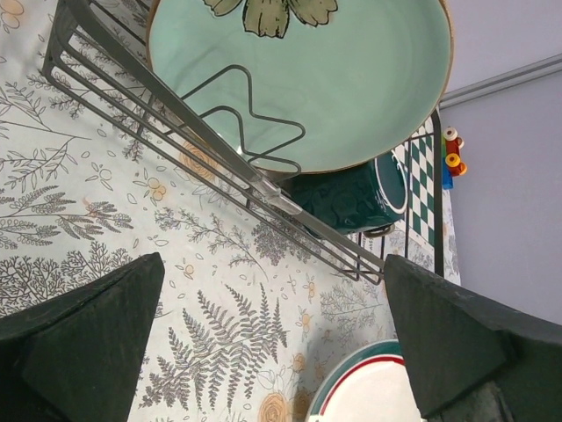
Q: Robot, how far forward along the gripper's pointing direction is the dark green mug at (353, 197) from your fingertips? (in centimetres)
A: It's 15.0cm.
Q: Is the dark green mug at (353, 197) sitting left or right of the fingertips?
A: Right for the dark green mug at (353, 197).
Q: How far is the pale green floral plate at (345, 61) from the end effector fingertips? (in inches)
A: Around 6.6in to the pale green floral plate at (345, 61).
